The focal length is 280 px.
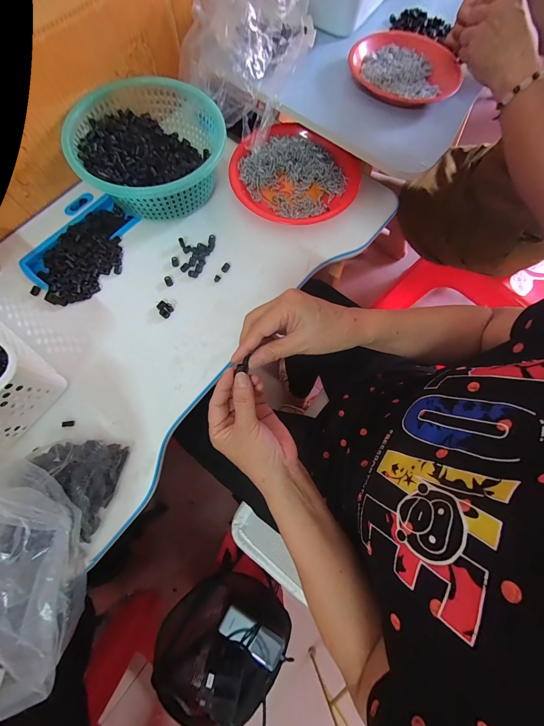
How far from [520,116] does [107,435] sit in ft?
2.40

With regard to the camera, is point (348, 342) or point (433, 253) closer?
point (348, 342)

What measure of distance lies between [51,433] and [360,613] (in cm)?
44.1

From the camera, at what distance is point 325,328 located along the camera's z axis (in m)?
0.27

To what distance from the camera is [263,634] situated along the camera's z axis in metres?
0.55

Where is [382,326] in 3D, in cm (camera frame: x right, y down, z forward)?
(11.8, -3.9, 29.5)

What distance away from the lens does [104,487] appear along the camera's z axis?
0.36 metres

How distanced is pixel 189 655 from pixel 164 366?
1.949 ft

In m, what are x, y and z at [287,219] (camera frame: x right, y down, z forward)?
(0.026, -0.245, 0.477)

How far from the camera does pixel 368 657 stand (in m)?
0.26

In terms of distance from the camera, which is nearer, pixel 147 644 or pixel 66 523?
pixel 66 523

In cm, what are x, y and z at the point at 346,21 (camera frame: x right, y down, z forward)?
(14.7, -67.5, 55.0)

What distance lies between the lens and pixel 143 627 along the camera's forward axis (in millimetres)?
806

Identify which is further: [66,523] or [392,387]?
[392,387]

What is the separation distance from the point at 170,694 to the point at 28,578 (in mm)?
526

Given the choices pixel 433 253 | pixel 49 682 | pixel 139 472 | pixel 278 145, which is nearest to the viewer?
pixel 49 682

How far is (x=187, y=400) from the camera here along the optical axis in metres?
0.41

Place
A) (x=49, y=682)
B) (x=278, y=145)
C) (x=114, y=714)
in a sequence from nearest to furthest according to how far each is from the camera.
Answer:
1. (x=49, y=682)
2. (x=278, y=145)
3. (x=114, y=714)

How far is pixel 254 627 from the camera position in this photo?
1.786ft

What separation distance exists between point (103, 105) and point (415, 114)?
0.55m

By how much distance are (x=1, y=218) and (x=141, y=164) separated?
0.26 m

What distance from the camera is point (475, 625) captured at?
0.16 m

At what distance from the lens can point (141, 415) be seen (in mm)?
404
